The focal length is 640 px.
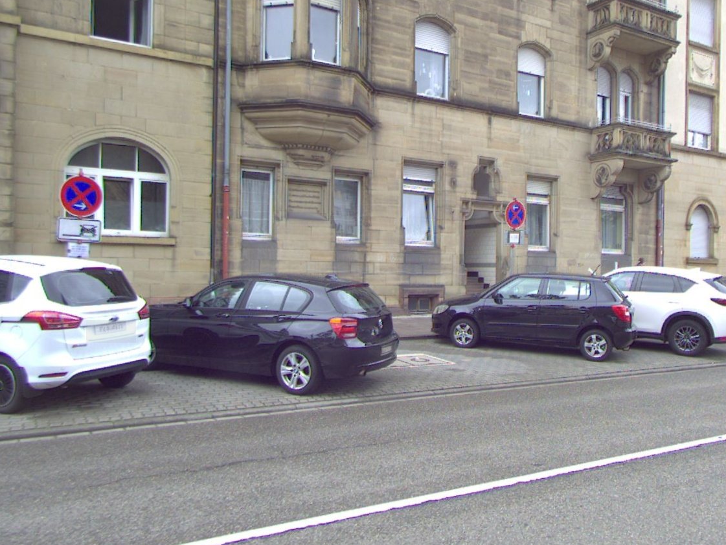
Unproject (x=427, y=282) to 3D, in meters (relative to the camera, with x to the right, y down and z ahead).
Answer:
(1.70, 0.25, 16.63)

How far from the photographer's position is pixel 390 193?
16.0m

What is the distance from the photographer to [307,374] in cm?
791

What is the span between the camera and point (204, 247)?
45.2 feet

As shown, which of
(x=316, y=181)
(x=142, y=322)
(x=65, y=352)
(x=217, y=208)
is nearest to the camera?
(x=65, y=352)

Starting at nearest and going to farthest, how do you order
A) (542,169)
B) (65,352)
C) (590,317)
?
(65,352), (590,317), (542,169)

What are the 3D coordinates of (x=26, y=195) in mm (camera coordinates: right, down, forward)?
(-6279, -1390, 12166)

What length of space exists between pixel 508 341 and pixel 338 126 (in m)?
5.91

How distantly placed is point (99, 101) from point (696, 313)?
12389 millimetres

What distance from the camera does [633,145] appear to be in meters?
19.1

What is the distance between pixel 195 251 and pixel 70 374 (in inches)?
277

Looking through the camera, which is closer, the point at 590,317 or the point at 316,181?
the point at 590,317

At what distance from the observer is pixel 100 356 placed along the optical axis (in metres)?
7.10

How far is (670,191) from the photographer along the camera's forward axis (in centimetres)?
2151

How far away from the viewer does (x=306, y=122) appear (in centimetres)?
1401

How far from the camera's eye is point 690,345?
40.2 ft

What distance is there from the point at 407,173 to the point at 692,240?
40.5ft

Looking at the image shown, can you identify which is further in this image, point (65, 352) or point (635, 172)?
point (635, 172)

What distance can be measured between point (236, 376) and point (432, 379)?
272 centimetres

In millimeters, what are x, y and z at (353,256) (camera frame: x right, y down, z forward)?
(-216, -377, 15596)

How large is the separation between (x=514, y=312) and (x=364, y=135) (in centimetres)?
614

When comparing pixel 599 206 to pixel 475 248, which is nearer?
pixel 475 248

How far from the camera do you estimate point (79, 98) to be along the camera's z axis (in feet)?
41.1
